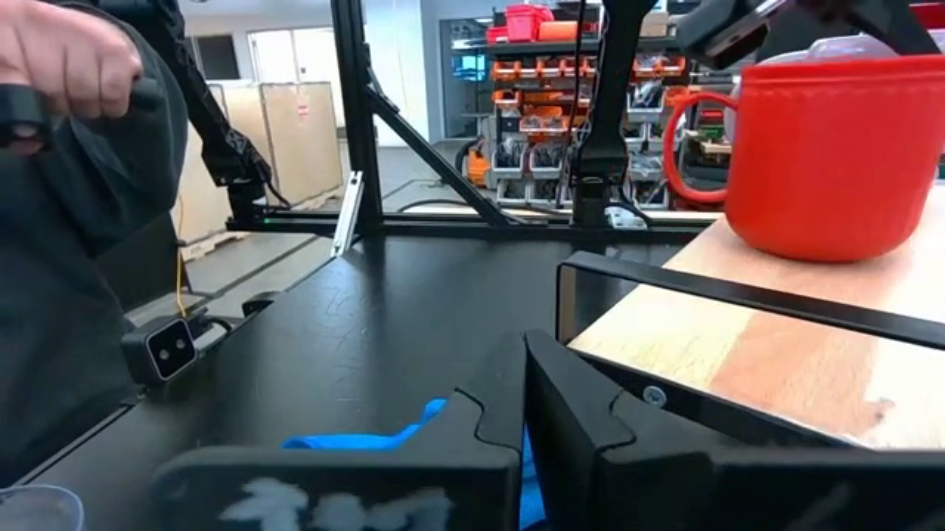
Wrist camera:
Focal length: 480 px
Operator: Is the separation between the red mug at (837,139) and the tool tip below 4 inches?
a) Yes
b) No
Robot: b
